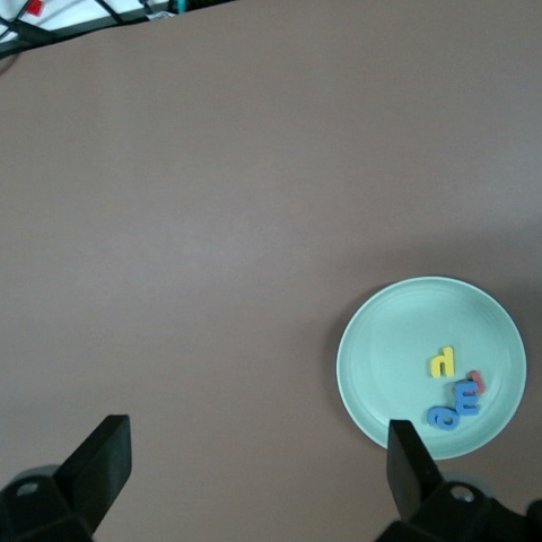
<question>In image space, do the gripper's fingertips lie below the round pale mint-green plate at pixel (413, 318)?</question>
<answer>yes</answer>
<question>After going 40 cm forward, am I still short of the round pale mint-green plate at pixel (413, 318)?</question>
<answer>no</answer>
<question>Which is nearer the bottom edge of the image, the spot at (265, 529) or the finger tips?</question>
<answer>the spot at (265, 529)</answer>
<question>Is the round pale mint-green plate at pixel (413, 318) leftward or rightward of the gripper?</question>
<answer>right</answer>
